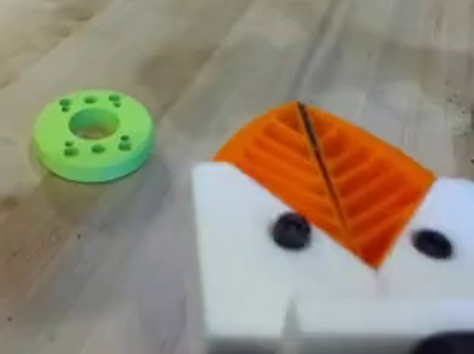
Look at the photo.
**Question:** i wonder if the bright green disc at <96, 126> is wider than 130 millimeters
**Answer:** Nope.

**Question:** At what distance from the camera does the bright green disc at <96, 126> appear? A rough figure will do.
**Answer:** 44 centimeters from the camera.

